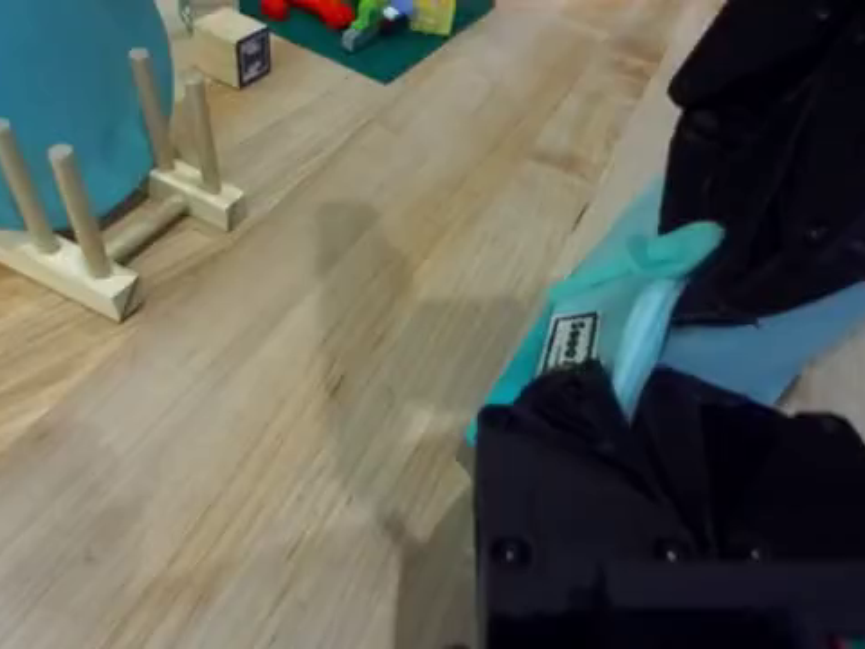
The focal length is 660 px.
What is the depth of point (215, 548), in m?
0.216
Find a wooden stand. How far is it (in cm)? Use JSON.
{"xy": [17, 177], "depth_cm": 23.4}
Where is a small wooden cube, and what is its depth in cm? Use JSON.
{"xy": [233, 49], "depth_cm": 36.3}
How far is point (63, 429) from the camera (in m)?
0.232
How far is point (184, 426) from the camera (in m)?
0.242
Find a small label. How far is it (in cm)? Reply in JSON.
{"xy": [573, 343], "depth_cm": 20.9}
